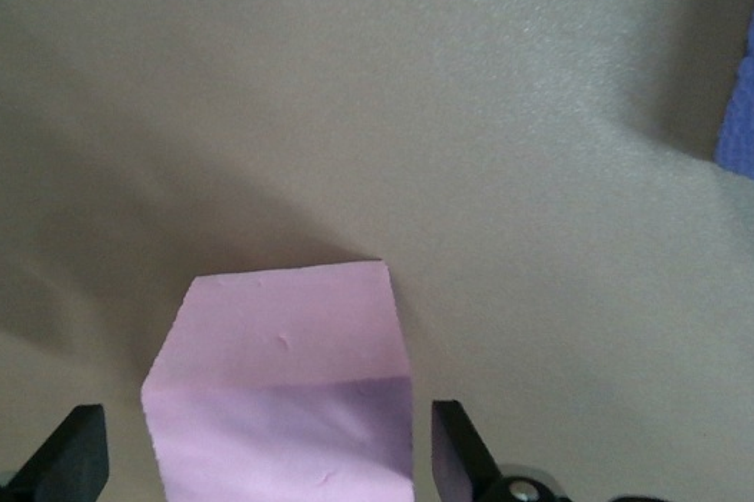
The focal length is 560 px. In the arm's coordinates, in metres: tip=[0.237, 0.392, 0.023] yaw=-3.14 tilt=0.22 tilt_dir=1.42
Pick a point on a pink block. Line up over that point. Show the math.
Pink block: at (282, 414)
Where the gripper would land: (270, 411)
Offset right in the picture ≈ 0.007 m
Offset up in the picture ≈ 0.024 m
Picture right, in the arm's axes = (cos(yaw), sin(yaw)) = (cos(-3.14), sin(-3.14)) = (-1.000, -0.002)
Picture up, in the arm's axes = (-sin(yaw), cos(yaw)) = (0.002, -1.000)
Move = offset right × picture right + offset up × picture up = 0.007 × (-1.000, -0.002) + 0.024 × (0.002, -1.000) = (-0.007, -0.024) m
Goal = tip + move = (0.237, 0.392) + (-0.007, -0.024) = (0.230, 0.368) m
Distance to move = √((-0.007)² + (-0.024)²) = 0.025 m
Already lined up (within 0.02 m)? 0.025 ≥ 0.02, so no
